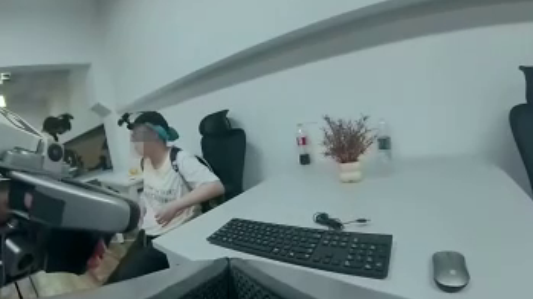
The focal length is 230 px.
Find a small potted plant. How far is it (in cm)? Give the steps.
Position in the image: (348, 139)
Opposite edges: (324, 149), (368, 149)
Size in pixels = 368 - 324 = 44 px
True size ≈ 17.2 cm
Distance = focal length * true size / size in pixels = 230 * 17.2 / 44 = 89.9 cm
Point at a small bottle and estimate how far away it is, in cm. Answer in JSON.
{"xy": [301, 133], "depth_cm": 127.0}
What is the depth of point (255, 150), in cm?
154.8
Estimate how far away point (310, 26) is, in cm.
103.2
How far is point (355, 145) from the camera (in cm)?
81.6
